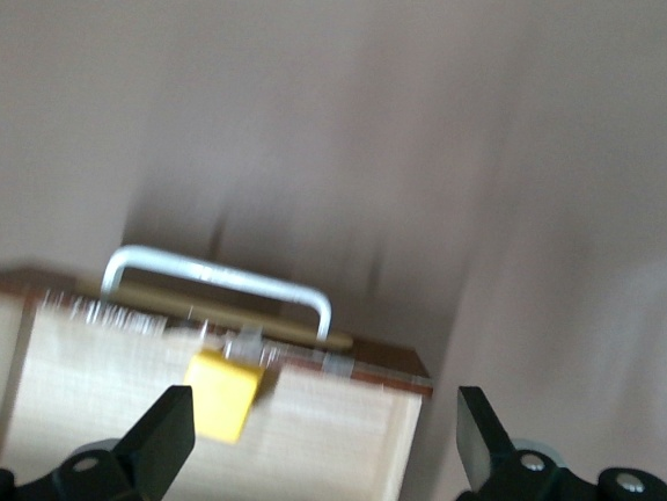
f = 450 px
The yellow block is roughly 4.4 cm across.
